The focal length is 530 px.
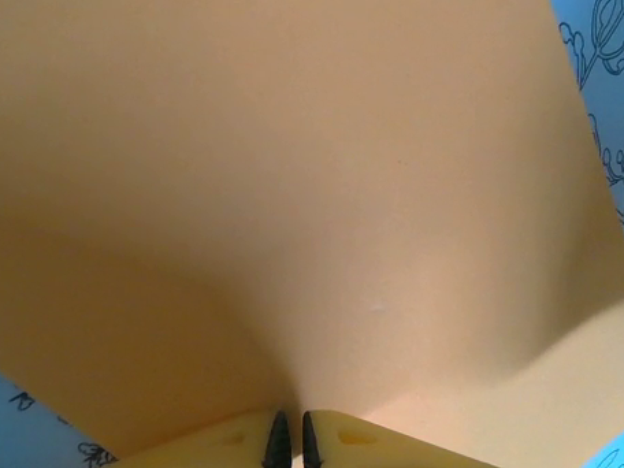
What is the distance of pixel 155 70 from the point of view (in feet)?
0.22

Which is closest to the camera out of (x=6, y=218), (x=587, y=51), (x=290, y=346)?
(x=6, y=218)

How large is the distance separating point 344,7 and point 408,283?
0.159 ft

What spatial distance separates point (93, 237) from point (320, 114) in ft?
0.12

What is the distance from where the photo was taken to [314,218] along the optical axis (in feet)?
0.28

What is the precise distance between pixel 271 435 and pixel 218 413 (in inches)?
0.48

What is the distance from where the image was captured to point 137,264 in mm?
72

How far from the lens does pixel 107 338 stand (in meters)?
0.07

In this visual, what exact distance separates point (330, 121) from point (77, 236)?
40 millimetres

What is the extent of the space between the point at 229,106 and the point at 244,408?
0.159ft

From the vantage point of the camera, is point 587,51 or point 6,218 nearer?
point 6,218

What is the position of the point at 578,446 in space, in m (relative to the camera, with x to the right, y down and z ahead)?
(0.070, 0.056, 0.142)

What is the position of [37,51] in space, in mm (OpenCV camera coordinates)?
(-32, -21, 60)

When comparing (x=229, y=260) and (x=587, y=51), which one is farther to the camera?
(x=587, y=51)

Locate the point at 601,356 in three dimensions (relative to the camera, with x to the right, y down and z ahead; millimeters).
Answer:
(72, 31, 136)

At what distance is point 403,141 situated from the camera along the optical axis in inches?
3.56

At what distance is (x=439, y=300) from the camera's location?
0.10 meters

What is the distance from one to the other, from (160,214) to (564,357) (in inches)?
4.05

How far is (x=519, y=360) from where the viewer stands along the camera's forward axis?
12.0 centimetres

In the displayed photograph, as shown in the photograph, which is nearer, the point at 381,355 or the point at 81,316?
the point at 81,316

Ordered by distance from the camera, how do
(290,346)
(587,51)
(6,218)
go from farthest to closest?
(587,51)
(290,346)
(6,218)

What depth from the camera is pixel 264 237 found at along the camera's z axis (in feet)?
0.27

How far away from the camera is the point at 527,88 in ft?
0.34
